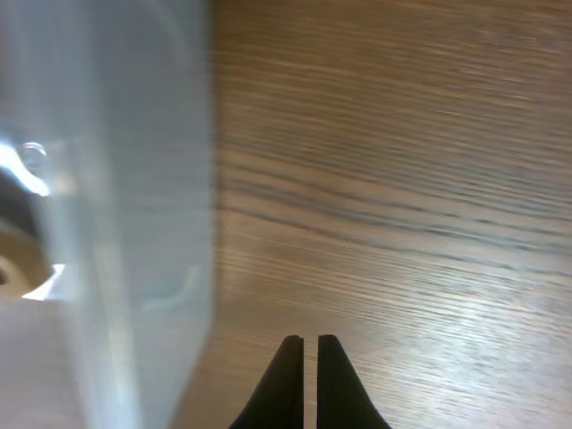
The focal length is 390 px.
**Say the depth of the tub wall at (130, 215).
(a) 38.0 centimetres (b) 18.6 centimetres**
b

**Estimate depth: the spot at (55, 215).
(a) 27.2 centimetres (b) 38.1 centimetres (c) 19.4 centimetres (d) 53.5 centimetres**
c

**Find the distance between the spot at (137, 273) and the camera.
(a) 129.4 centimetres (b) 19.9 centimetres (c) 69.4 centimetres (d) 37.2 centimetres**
b

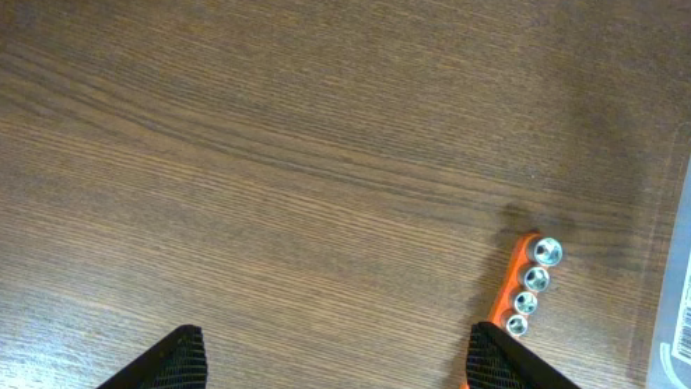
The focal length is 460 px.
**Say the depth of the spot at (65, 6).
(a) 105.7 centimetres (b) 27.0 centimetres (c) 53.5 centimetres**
b

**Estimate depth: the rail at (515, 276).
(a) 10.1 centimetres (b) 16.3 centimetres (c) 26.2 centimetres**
c

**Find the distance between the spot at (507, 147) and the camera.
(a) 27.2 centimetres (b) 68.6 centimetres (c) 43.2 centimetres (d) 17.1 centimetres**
a

